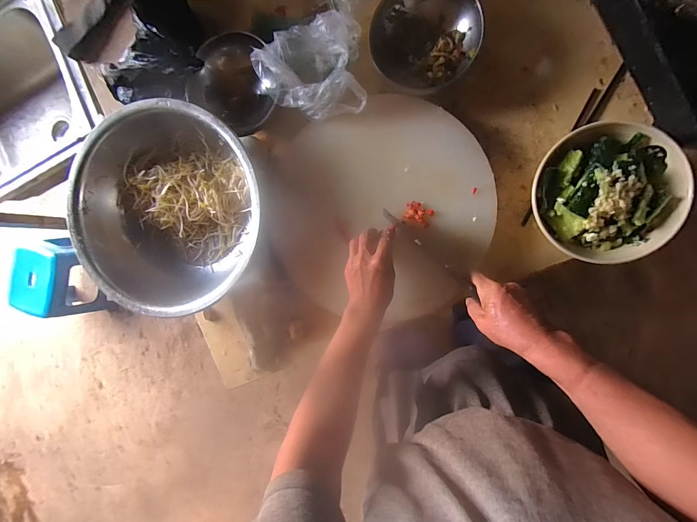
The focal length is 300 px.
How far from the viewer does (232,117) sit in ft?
1.810

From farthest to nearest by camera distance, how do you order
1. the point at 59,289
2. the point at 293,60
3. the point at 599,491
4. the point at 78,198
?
the point at 59,289, the point at 78,198, the point at 293,60, the point at 599,491

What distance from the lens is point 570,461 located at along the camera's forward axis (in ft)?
0.981

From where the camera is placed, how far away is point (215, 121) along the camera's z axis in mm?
493

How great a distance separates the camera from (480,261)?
0.521 m

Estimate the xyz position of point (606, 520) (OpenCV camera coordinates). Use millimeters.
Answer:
(195, 196, 229)

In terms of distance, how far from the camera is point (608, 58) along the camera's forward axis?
0.502 m

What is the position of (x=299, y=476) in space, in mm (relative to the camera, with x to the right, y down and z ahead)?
(-50, 220, 309)

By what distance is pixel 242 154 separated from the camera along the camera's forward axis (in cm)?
49.0

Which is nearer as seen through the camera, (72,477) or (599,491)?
(599,491)

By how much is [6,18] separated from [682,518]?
180.8 cm

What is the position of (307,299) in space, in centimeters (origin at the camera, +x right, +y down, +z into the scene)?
(-8.0, 7.3, 58.4)

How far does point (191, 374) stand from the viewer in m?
1.601

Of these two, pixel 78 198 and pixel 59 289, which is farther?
pixel 59 289

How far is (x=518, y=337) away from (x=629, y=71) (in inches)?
18.58

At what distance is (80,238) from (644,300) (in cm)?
177.7

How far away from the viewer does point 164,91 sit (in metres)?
0.607

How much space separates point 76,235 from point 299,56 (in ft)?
1.677

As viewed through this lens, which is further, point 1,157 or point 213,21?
point 1,157

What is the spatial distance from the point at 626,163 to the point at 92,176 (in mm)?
875

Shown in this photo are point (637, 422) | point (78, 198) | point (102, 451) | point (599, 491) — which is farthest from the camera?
point (102, 451)

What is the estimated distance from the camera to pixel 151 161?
1.980 ft

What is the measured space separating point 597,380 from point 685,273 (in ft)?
4.254
